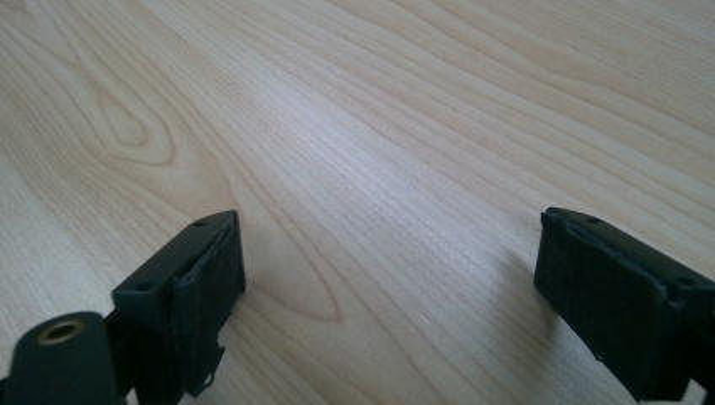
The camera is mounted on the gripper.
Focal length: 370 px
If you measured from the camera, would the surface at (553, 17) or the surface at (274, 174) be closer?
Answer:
the surface at (274, 174)
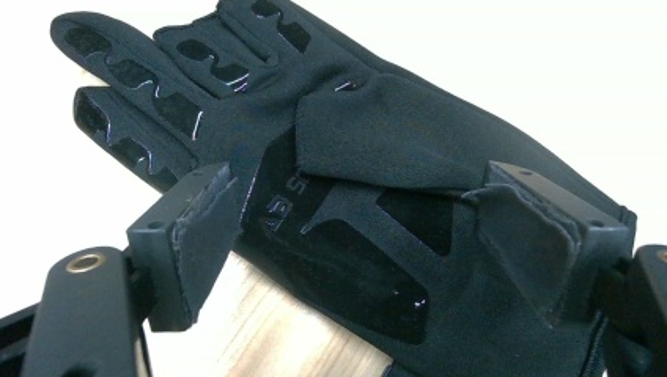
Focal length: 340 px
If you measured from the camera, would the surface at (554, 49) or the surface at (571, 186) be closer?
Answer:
the surface at (571, 186)
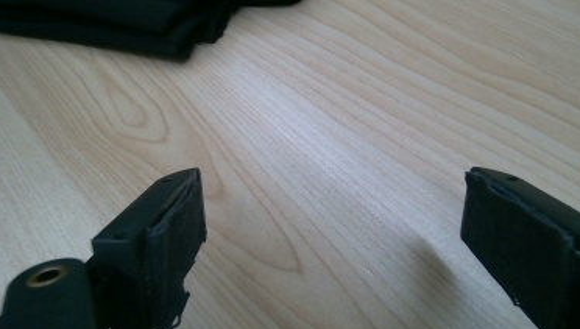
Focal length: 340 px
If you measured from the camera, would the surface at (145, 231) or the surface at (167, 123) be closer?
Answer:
the surface at (145, 231)
